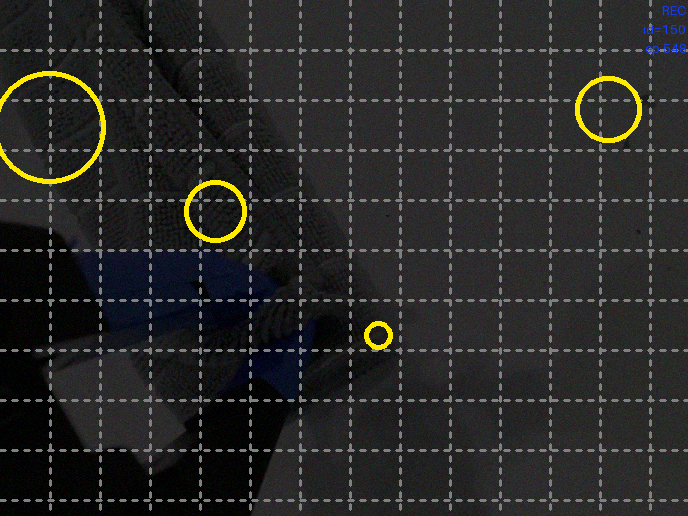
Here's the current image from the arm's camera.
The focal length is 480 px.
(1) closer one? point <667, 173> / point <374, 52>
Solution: point <667, 173>
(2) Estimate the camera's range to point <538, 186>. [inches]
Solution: 4.8
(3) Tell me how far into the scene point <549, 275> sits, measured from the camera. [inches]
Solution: 4.9
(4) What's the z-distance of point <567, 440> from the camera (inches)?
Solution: 5.1
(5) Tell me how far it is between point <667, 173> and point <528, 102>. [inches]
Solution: 1.4
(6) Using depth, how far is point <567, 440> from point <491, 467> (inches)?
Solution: 0.9
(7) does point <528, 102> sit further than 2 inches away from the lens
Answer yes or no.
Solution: Yes.
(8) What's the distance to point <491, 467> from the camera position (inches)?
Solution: 5.4
